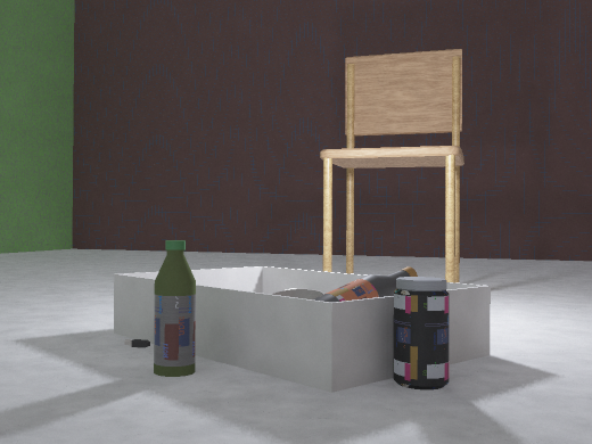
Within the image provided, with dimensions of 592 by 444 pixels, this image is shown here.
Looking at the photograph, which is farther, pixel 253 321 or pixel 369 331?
pixel 253 321

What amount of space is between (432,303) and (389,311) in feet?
0.274

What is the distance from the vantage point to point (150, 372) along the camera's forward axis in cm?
99.8

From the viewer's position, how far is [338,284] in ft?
4.692

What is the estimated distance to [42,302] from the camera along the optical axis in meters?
1.815

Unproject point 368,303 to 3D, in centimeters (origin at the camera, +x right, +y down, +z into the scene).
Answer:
(10.2, 11.6, 95.8)

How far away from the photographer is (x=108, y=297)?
194.3cm

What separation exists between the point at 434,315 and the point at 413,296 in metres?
0.038

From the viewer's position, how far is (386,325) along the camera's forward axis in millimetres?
986

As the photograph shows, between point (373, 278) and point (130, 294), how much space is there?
0.504 m

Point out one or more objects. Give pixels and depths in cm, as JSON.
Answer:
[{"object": "jar", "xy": [421, 333], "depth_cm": 92.6}, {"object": "bottle", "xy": [174, 314], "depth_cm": 97.5}]

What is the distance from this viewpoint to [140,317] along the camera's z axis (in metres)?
1.262

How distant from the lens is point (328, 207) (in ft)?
7.052

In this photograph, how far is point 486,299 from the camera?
1.175 metres

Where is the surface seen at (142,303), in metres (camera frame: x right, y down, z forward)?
(-0.291, 0.155, 1.257)

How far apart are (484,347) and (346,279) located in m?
0.339
